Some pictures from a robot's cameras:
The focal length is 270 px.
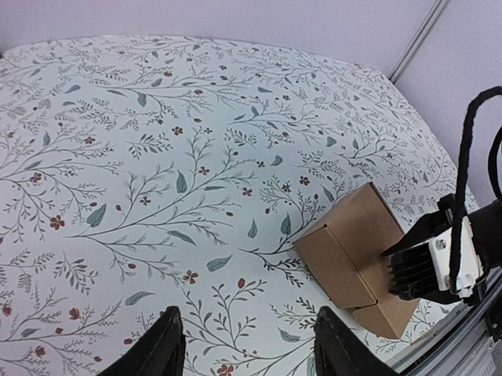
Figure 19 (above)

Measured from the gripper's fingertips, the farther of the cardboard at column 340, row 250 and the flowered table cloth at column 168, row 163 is the flowered table cloth.
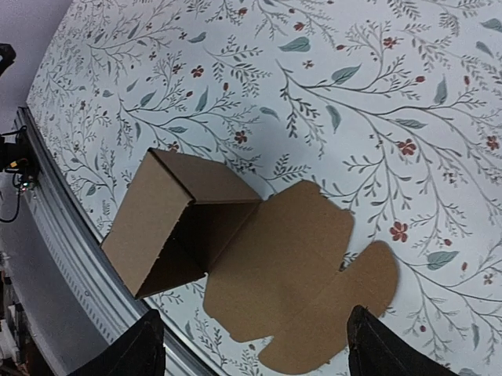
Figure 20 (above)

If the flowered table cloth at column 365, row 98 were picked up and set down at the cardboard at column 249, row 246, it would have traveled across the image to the left.
